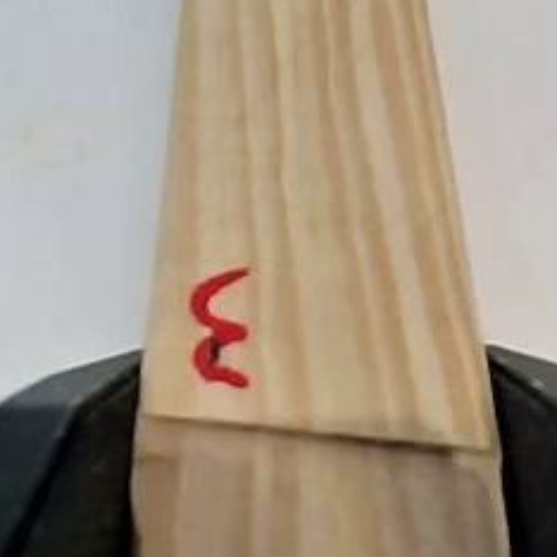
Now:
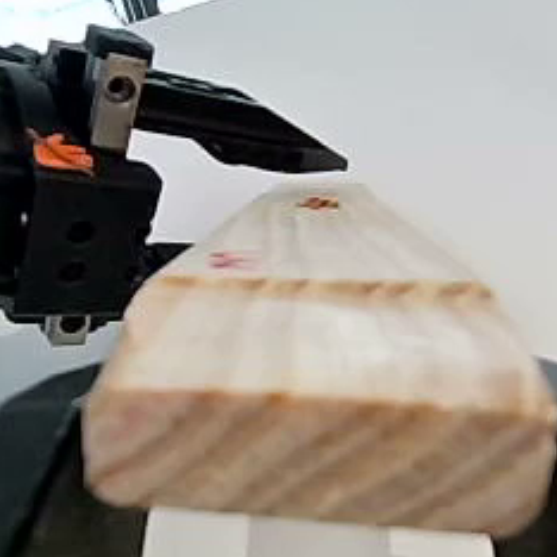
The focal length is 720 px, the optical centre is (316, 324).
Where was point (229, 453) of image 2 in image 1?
moved
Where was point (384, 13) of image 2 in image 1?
out of view
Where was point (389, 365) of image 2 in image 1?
moved
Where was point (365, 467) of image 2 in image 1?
moved
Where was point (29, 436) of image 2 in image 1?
on the gripper
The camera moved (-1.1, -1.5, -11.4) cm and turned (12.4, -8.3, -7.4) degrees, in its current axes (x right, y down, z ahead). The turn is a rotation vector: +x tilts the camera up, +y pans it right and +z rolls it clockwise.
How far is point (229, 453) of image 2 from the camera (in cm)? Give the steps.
Same point in image 1: it moved, so can't triangulate
Depth ≈ 6.5 cm
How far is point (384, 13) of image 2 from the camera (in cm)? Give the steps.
Same point in image 1: out of view, so can't triangulate
Depth ≈ 42.6 cm
